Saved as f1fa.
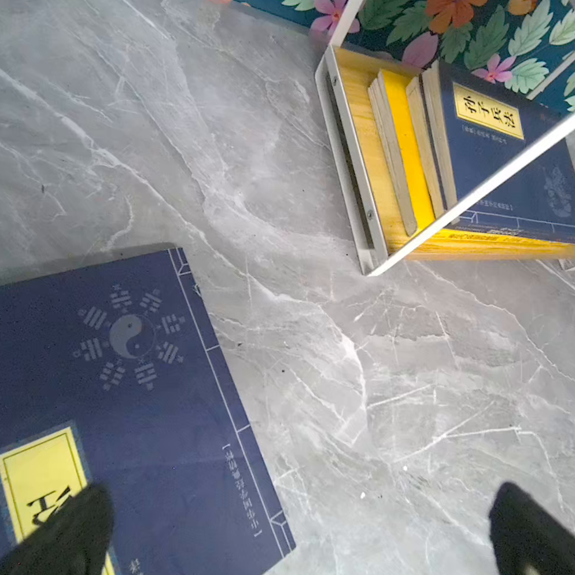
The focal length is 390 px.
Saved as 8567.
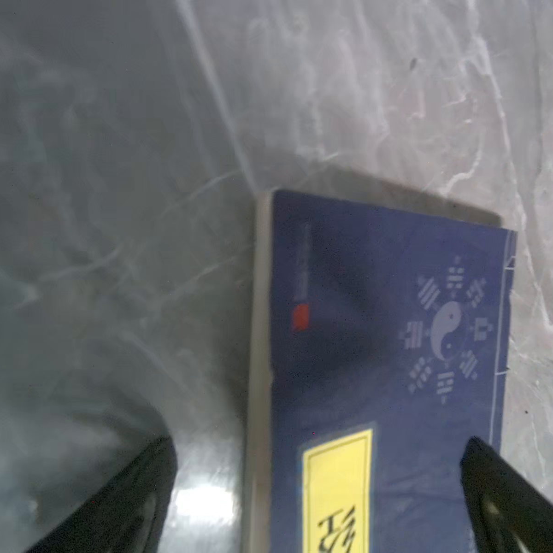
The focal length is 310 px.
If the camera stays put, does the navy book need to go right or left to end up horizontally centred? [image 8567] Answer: Left.
